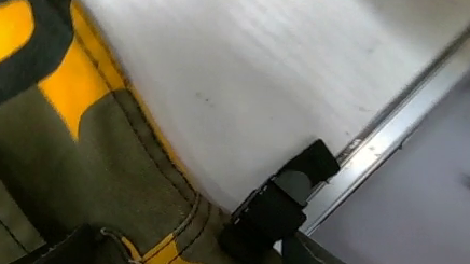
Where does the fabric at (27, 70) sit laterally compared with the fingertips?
That's 0.045 meters left.
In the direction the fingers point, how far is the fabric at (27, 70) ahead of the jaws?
0.022 meters ahead.
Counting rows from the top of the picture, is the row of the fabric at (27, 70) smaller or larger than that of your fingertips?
The row number is smaller for the fabric at (27, 70).
